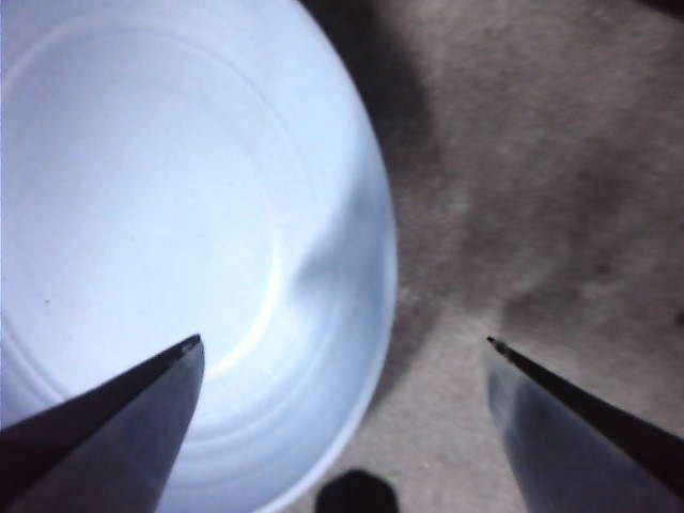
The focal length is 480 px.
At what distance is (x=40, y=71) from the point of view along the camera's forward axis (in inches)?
6.76

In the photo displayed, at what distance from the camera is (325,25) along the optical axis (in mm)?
146

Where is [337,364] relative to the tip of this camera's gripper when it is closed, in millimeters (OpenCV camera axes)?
(-4, 8, 16)

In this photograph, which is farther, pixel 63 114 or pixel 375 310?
pixel 63 114

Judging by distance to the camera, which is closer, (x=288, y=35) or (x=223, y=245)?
(x=288, y=35)

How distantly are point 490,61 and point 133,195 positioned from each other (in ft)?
0.413

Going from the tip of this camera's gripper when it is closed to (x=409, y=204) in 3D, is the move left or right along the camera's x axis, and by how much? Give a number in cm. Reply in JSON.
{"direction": "right", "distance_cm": 1.8}

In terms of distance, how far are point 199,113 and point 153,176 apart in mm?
28

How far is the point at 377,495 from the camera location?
168 mm

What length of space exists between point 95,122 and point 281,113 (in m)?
0.072

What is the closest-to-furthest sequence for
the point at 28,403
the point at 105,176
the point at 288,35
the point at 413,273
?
the point at 288,35
the point at 413,273
the point at 105,176
the point at 28,403

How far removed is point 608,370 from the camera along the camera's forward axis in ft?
0.457

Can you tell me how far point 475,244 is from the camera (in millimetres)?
144

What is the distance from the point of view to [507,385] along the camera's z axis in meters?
0.117

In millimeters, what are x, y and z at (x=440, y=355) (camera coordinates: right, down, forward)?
(29, 32, 153)

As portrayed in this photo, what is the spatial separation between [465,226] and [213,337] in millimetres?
96

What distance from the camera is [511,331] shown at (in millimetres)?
145

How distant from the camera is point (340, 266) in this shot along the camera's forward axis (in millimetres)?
152

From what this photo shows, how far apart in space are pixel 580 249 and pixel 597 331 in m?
0.024

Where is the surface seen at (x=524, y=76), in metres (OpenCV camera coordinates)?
(0.048, -0.049, 0.133)

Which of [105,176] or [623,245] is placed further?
[105,176]

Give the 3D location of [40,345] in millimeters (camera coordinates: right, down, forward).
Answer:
(-126, 37, 197)

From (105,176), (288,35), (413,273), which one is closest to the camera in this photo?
(288,35)

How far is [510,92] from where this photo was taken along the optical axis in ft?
0.442

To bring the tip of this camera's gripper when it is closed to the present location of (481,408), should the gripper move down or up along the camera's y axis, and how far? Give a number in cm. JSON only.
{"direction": "down", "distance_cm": 2.2}

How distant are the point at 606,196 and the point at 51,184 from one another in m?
0.188

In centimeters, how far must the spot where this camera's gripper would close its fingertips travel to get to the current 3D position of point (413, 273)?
3.3
